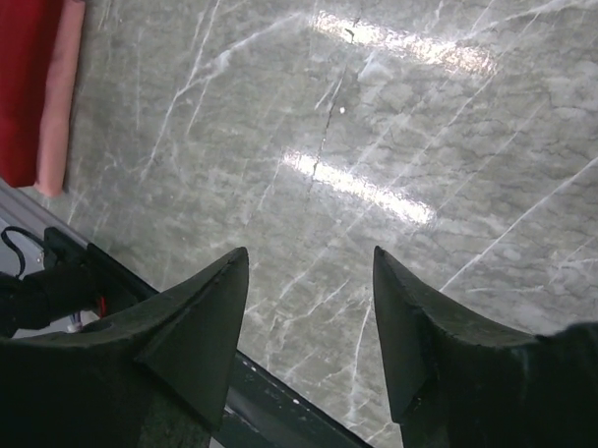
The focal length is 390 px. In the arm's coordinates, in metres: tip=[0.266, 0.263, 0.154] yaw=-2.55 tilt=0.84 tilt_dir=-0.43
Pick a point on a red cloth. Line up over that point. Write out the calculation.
Red cloth: pixel (31, 0)
Where the gripper would land: (419, 204)
Gap right in the image ≈ -0.367 m
Gap up in the image ≈ 0.175 m
Image right, in the arm's axes = (cos(yaw), sin(yaw)) = (cos(-2.55), sin(-2.55)) = (-0.830, -0.558)
Image up, in the arm's axes = (-sin(yaw), cos(yaw)) = (0.558, -0.830)
Move = gap right * image right + gap up * image up = -0.367 * (-0.830, -0.558) + 0.175 * (0.558, -0.830) = (0.402, 0.060) m
Target = tip + move = (0.266, 0.263) + (0.402, 0.060) = (0.668, 0.323) m
Distance to move = sqrt(0.402^2 + 0.060^2) = 0.406 m
Lined up to begin with (within 0.02 m)? 0.406 >= 0.02, so no
